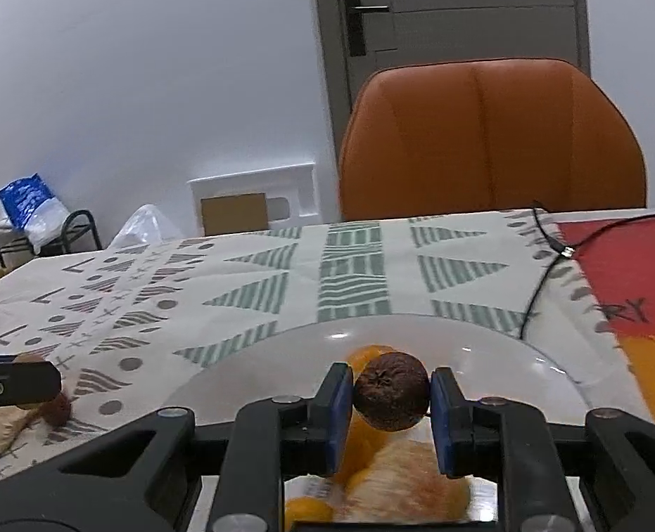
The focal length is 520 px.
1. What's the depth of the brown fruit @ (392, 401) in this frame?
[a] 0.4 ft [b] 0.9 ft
a
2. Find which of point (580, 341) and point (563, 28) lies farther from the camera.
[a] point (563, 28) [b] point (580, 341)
a
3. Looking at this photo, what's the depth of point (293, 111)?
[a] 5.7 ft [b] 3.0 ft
a
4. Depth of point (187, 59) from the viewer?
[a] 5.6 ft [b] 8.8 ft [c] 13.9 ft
a
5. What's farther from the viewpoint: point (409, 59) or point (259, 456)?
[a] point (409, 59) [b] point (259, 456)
a
